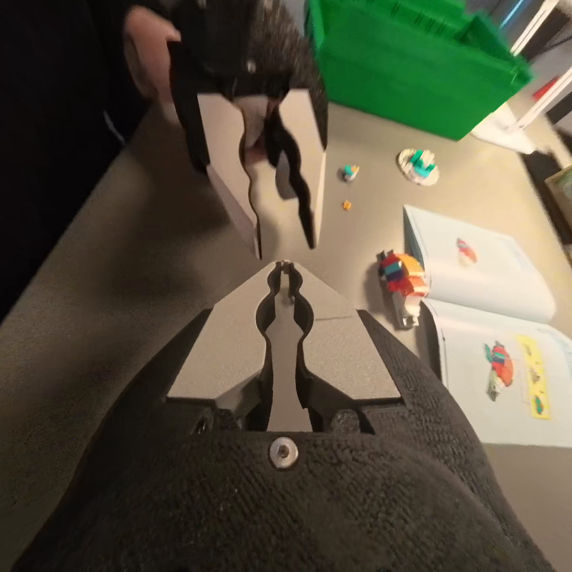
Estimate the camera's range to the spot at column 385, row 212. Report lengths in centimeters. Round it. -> 28
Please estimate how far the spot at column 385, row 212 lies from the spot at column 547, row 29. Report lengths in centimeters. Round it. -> 170
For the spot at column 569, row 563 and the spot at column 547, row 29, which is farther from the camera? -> spot at column 547, row 29
